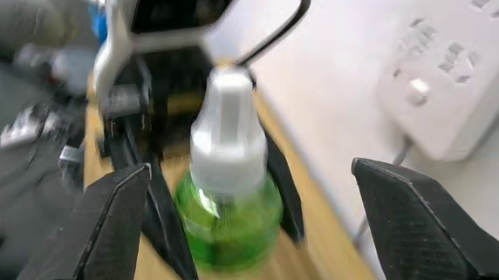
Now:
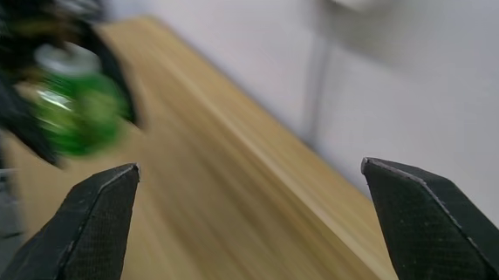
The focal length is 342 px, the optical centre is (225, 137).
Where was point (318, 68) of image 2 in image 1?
hidden
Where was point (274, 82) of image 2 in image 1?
[337, 171]
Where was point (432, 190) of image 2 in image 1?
on the gripper
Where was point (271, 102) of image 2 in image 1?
[329, 188]
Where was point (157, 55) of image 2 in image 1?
hidden
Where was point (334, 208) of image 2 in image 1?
out of view
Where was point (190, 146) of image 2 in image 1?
hidden
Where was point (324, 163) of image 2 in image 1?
[367, 269]
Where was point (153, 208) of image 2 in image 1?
hidden
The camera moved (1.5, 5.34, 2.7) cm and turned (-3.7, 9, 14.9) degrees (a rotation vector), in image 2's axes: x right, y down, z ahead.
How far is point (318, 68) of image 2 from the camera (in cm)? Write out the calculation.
Match in image 1: hidden, so can't triangulate
Estimated depth ≈ 32.9 cm
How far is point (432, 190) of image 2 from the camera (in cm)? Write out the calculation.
Match in image 1: it moves with the camera, so can't triangulate
Estimated depth ≈ 7.2 cm
